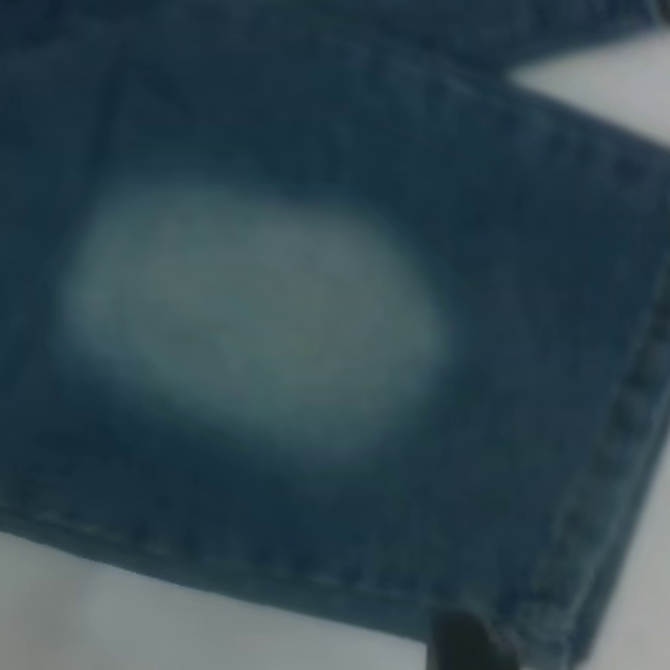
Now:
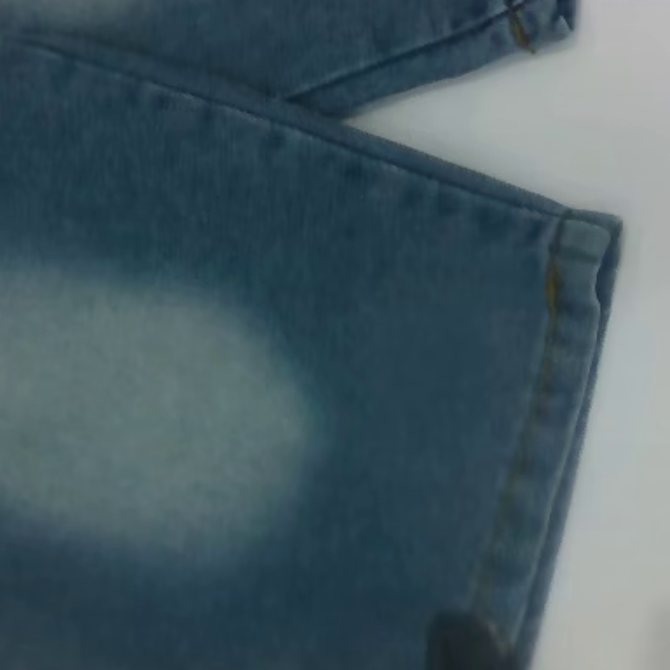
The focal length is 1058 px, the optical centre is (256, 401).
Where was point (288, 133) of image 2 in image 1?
[449, 85]
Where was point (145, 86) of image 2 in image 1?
[325, 38]
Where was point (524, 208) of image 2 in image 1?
[659, 157]
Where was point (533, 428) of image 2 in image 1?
[650, 349]
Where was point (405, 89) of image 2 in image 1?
[556, 54]
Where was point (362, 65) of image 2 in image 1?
[518, 31]
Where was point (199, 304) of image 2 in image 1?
[353, 226]
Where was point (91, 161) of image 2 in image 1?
[267, 99]
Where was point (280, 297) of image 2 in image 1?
[426, 224]
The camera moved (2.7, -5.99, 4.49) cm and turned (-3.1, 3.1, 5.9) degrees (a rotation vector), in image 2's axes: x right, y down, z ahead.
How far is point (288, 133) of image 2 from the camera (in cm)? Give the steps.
Match in image 1: (449, 85)
Lens distortion: small
Corrected for the turn = (449, 85) rotated by (3.1, -3.1, -5.9) degrees = (357, 9)
Shift in y = 9 - 133 = -124 px
Pixels from centre = 9 - 401 = -392 px
Depth = (focal length * move down - pixels from centre * move ahead) / shift = (1058 * (-5.99) - (-392) * 4.49) / (-124) = (-6337.42 - (-1760.08)) / (-124) = -4577.34 / (-124) = 36.9 cm
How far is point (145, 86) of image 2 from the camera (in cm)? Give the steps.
Match in image 1: (325, 38)
Lens distortion: small
Corrected for the turn = (325, 38) rotated by (3.1, -3.1, -5.9) degrees = (227, -29)
Shift in y = -29 - 86 = -115 px
Pixels from centre = -29 - 401 = -430 px
Depth = (focal length * move down - pixels from centre * move ahead) / shift = (1058 * (-5.99) - (-430) * 4.49) / (-115) = (-6337.42 - (-1930.7)) / (-115) = -4406.72 / (-115) = 38.3 cm
